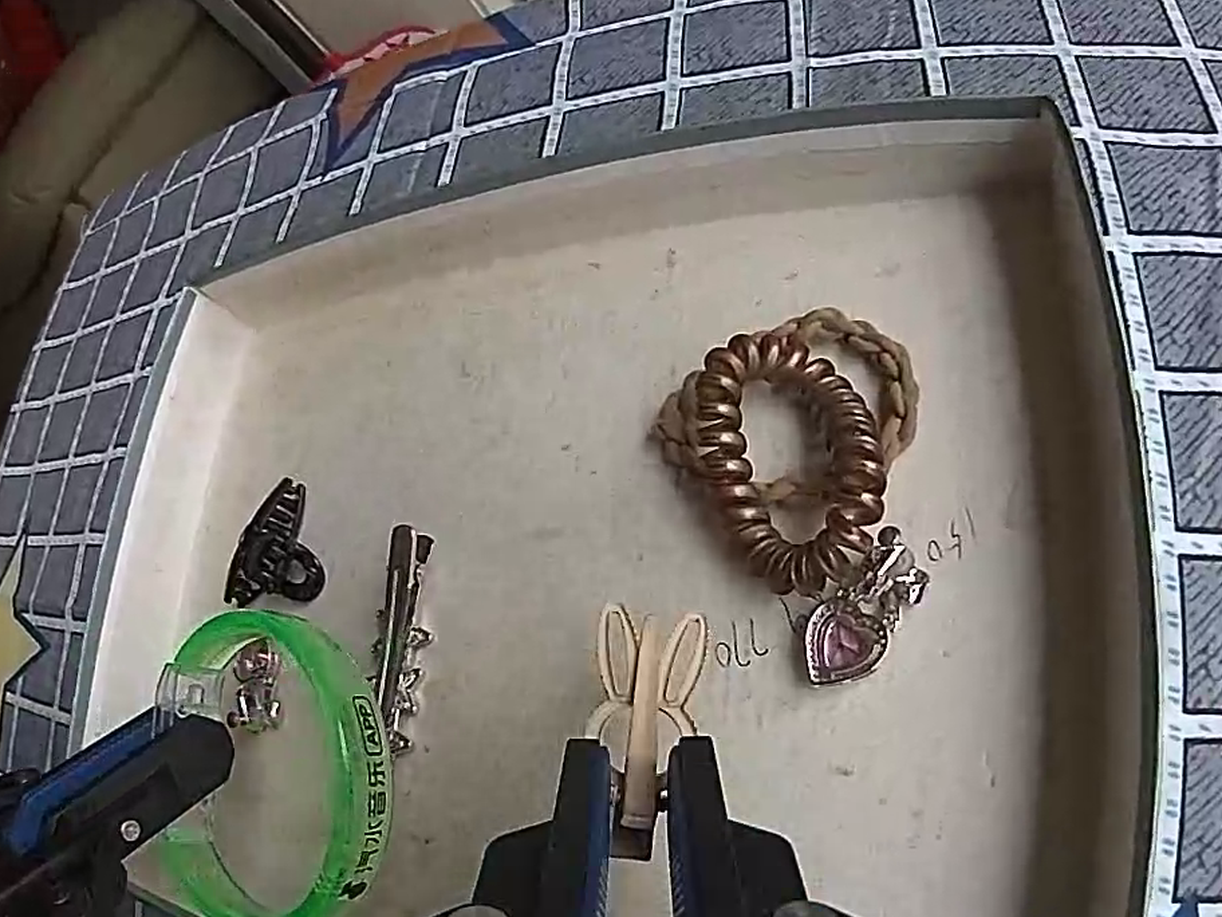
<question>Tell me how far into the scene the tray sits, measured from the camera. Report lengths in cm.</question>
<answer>23.2 cm</answer>
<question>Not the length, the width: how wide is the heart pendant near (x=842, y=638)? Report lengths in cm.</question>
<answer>1.7 cm</answer>
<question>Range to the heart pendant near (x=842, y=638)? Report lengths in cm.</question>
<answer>16.5 cm</answer>
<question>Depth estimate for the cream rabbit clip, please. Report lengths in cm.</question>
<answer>13.8 cm</answer>
